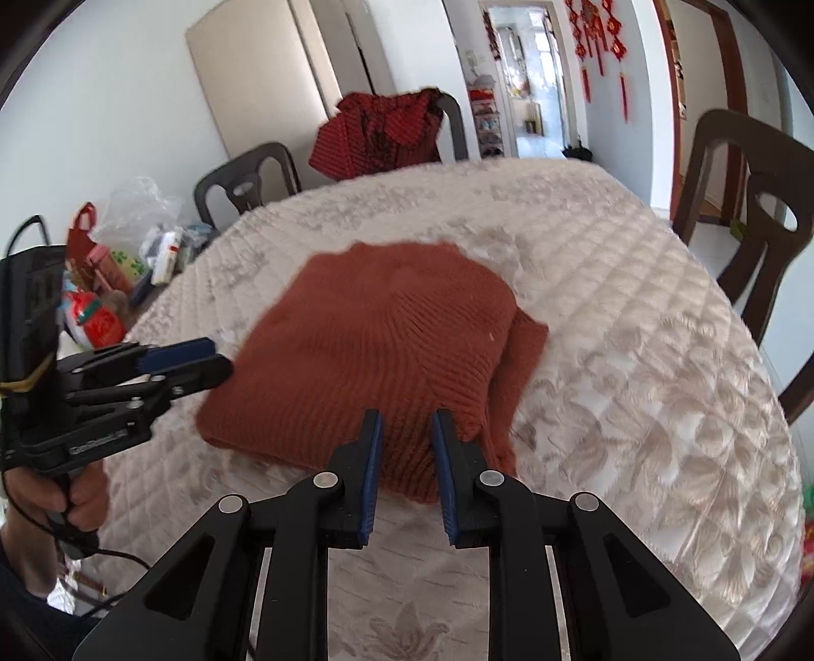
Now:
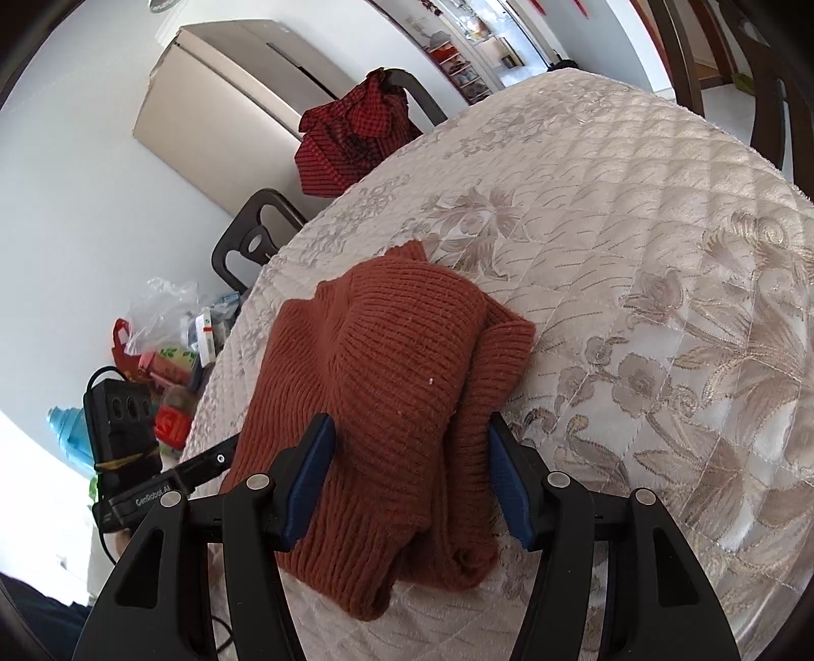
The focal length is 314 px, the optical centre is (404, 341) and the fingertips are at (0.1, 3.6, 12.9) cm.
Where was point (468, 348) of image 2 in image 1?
[507, 330]
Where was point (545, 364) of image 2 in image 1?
[549, 356]
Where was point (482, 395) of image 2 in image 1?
[514, 361]
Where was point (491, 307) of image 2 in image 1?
[518, 310]
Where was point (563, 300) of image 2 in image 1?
[564, 322]
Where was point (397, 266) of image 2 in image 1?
[454, 255]
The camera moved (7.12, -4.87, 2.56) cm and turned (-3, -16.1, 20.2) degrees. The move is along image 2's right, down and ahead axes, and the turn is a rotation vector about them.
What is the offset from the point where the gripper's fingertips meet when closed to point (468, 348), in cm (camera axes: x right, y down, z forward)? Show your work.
Same point in image 1: (507, 330)
Lens distortion: small
With the camera's turn undone = (507, 330) rotated by (3, 16.1, -20.2) degrees = (601, 254)
Shift in x = 601 − 468 = 133 px
Pixels from centre = 601 − 404 = 197 px
Depth = (focal length × move right − pixels from centre × move ahead) / shift = (314 × 7.12 − 197 × 2.56) / 133 = (2235.68 − 504.32) / 133 = 1731.36 / 133 = 13.0 cm
Right of the camera = (x − centre x) × depth / focal length = (468 − 404) × 13.0 / 314 = 2.6 cm
Down from the camera = (y − centre y) × depth / focal length = (348 − 341) × 13.0 / 314 = 0.3 cm
Offset = (right, down, depth) − fingertips = (2.6, 0.3, 13.0) − (0.1, 3.6, 12.9) = (2.5, -3.3, 0.1) cm
Is that point where the fingertips would close? no
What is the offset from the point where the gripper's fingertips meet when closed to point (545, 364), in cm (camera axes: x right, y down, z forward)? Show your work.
Same point in image 1: (549, 356)
Lens distortion: too large to triangulate
Depth by eye ≈ 12.0 cm
Right of the camera ≈ 5.8 cm
Down from the camera ≈ 0.9 cm
Offset = (right, down, depth) − fingertips = (5.8, 0.9, 12.0) − (0.1, 3.6, 12.9) = (5.7, -2.7, -0.9) cm
Is that point where the fingertips would close? no
